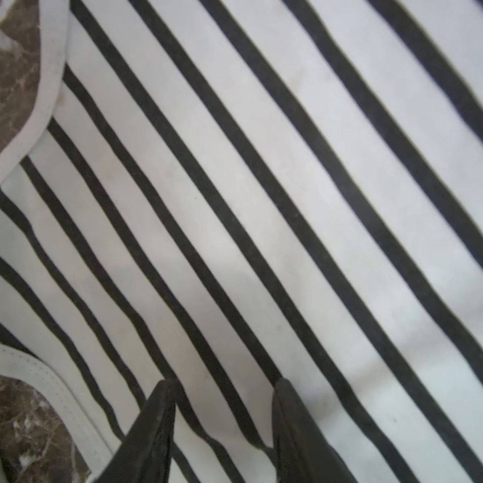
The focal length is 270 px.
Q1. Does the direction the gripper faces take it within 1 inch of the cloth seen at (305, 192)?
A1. no

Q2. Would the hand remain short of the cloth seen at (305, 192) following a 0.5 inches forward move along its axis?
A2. yes

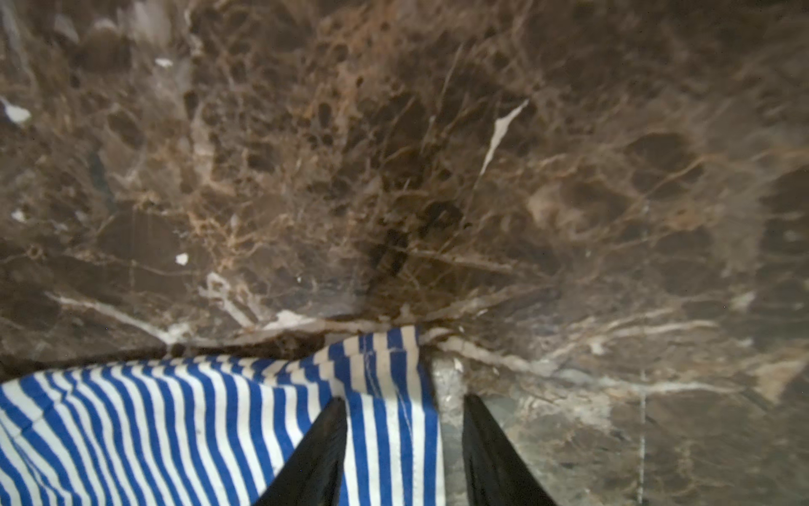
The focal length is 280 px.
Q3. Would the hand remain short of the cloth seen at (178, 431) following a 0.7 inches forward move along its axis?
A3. no

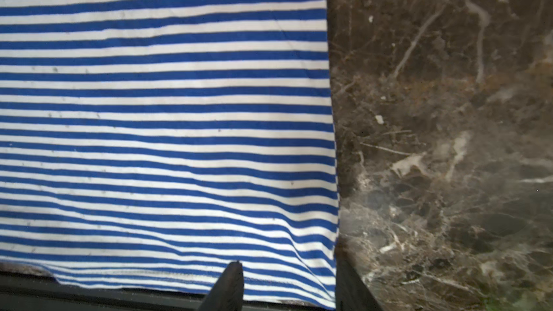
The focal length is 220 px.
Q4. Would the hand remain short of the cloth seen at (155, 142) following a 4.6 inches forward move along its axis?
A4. no

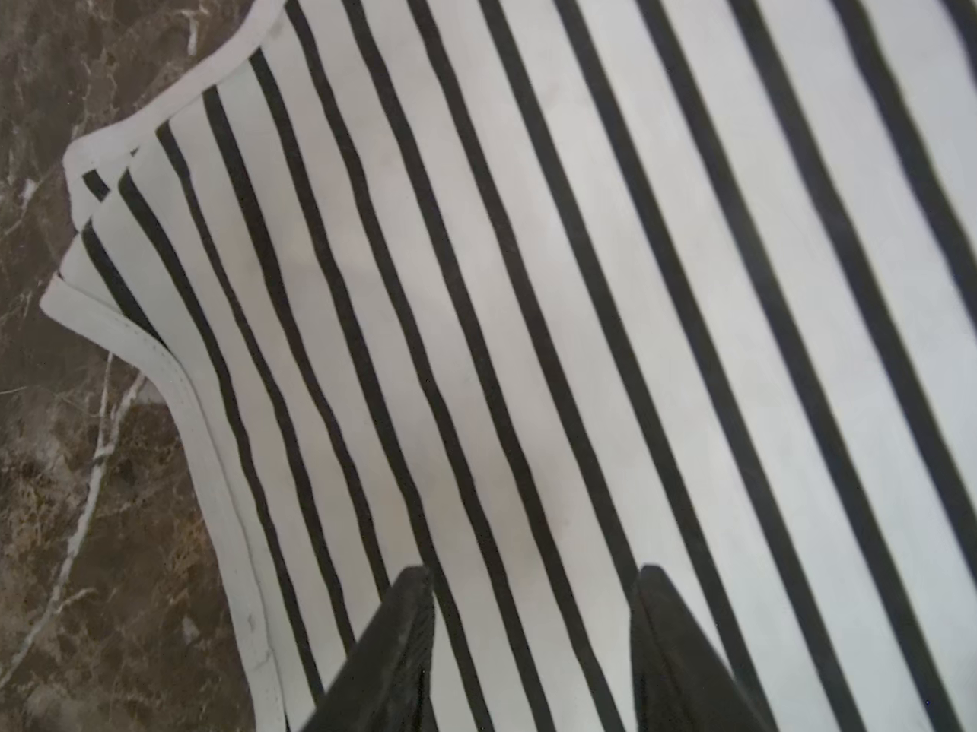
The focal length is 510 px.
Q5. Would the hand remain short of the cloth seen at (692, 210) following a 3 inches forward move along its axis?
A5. no

